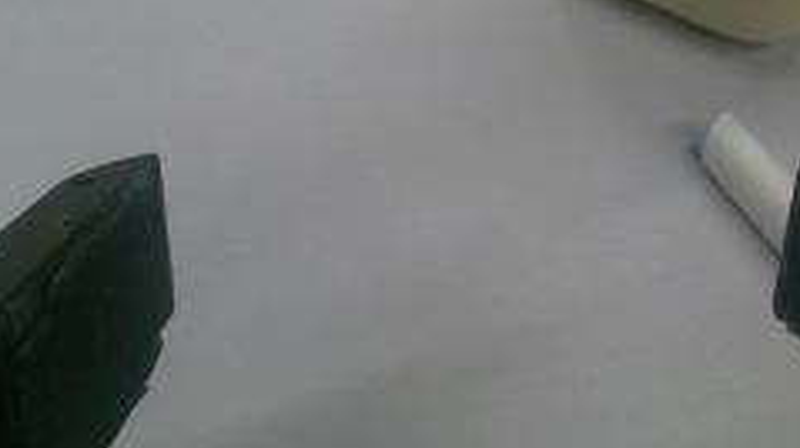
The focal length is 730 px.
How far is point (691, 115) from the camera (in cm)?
18.5
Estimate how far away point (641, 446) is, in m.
0.134
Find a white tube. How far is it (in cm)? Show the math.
Pixel: (754, 178)
Endpoints: (730, 197), (776, 158)
Apparent span = sqrt((776 - 730)**2 + (197 - 158)**2) = 60 px
True span ~ 1.4 cm
Distance = focal length * true span / apparent span = 730 * 1.4 / 60 = 17.0 cm
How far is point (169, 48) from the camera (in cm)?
18.9
